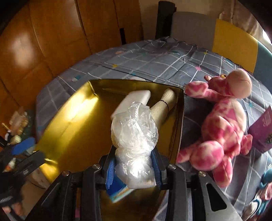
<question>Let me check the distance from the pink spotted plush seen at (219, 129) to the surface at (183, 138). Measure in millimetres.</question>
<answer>About 88 mm</answer>
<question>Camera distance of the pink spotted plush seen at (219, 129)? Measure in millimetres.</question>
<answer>About 111 mm</answer>
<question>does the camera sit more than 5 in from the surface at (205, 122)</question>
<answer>Yes</answer>
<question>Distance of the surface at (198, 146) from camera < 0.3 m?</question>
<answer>Yes</answer>
